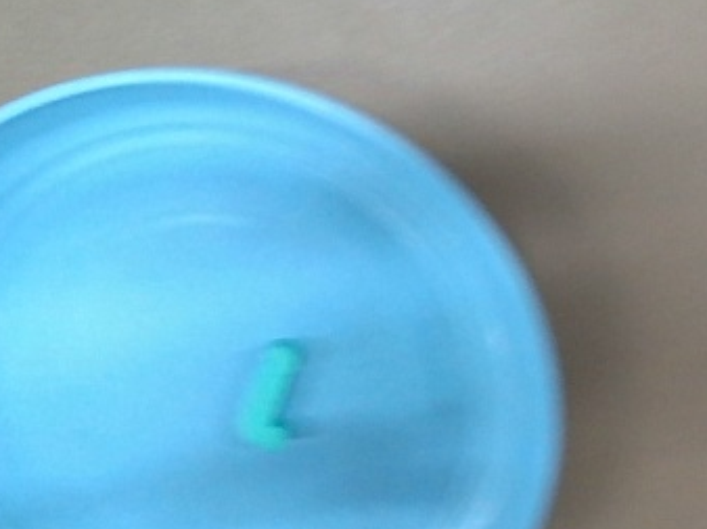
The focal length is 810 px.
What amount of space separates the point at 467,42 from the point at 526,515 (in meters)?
0.134

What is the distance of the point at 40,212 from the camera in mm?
229

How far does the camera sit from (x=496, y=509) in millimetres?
232

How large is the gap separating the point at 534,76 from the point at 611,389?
97 millimetres

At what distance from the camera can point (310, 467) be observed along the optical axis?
243 mm

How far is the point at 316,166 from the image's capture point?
22.0 cm

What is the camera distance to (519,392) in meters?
0.222

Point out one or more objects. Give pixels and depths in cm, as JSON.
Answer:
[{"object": "blue plate", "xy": [13, 283], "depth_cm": 23.5}]

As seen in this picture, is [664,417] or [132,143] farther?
[664,417]

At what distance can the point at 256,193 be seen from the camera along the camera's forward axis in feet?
0.743

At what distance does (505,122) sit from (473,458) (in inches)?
3.83

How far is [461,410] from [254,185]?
0.285 feet

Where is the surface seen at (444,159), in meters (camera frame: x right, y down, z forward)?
(0.026, -0.029, 0.230)

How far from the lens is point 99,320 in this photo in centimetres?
23.7

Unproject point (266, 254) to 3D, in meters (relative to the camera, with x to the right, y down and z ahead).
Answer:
(-0.024, -0.003, 0.231)

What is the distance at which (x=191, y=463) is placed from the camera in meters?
0.245
